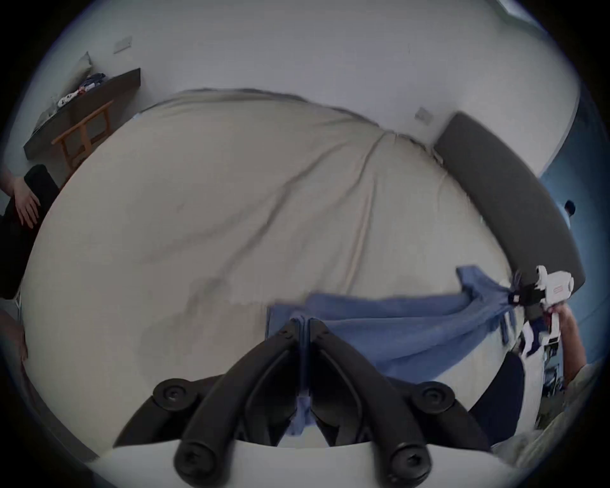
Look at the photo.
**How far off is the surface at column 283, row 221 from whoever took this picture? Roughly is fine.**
0.31 m.

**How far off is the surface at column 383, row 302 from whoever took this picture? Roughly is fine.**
0.27 m.

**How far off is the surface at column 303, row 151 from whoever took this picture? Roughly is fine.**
0.46 m.

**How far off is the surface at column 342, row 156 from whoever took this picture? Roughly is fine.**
0.51 m.

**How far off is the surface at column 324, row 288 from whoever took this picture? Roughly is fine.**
0.26 m.

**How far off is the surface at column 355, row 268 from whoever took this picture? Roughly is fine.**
0.29 m.

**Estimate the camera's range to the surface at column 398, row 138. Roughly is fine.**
0.99 m.

